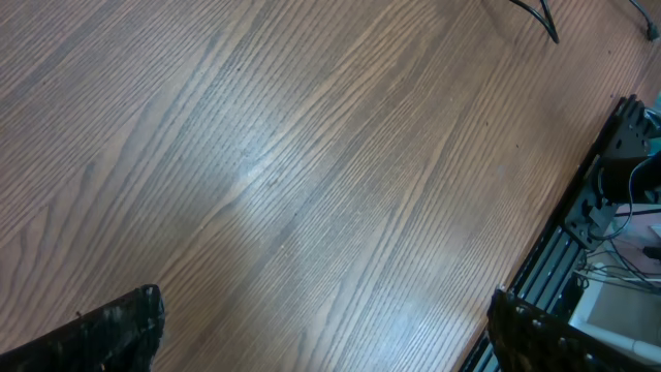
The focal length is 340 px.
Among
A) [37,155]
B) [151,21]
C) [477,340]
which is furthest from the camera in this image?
[477,340]

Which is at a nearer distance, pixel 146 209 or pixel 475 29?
pixel 146 209

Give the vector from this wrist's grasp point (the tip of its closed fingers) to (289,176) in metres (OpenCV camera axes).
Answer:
(-0.047, -0.045, 0.286)

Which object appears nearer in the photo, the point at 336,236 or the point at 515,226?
the point at 336,236

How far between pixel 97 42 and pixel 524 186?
1.787 feet

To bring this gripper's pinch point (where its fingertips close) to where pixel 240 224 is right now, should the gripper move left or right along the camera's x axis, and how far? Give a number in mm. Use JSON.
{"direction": "left", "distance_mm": 99}

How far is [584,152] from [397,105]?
12.43 inches

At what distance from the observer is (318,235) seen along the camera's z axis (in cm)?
38.8

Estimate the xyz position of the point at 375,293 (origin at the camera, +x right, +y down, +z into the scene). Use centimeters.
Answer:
(5.3, 13.0, 40.5)

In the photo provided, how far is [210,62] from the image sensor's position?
36.2 cm

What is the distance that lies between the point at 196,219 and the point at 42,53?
215mm

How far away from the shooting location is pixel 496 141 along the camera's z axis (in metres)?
0.46

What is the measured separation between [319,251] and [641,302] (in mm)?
2017

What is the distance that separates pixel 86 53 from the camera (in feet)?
1.08

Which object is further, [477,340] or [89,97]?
[477,340]

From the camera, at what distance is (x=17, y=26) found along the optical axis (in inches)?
12.43

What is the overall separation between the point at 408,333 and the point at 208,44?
16.15 inches

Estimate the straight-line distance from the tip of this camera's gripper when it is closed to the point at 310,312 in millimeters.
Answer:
309

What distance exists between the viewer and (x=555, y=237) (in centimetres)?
46.1

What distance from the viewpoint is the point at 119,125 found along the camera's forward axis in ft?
1.10

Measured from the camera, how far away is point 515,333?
8.2 centimetres

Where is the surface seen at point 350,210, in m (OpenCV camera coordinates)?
(0.022, 0.028, 0.400)

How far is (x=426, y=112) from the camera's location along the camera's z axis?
0.43 m

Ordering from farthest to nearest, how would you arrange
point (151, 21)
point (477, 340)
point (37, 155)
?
1. point (477, 340)
2. point (151, 21)
3. point (37, 155)

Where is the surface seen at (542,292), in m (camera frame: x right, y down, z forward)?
(0.286, 0.145, 0.451)

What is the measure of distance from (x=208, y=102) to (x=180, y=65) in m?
0.05

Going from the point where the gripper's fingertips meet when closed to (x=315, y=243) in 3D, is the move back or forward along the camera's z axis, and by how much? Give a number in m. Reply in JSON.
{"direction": "forward", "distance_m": 0.292}
